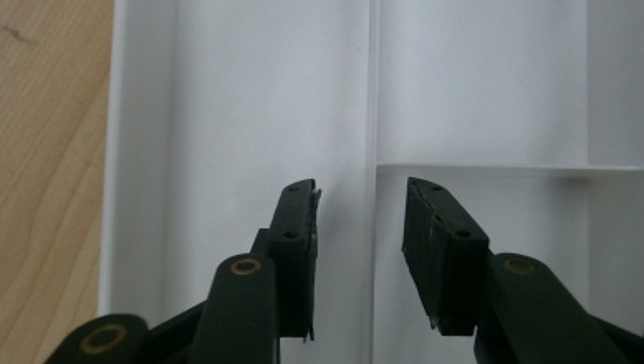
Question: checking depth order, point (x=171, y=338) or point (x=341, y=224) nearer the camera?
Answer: Point (x=171, y=338)

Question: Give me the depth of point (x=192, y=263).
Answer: 12.8 centimeters

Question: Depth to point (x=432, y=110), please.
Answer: 12.9 centimeters

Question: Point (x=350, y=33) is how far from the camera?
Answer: 13.2 centimeters

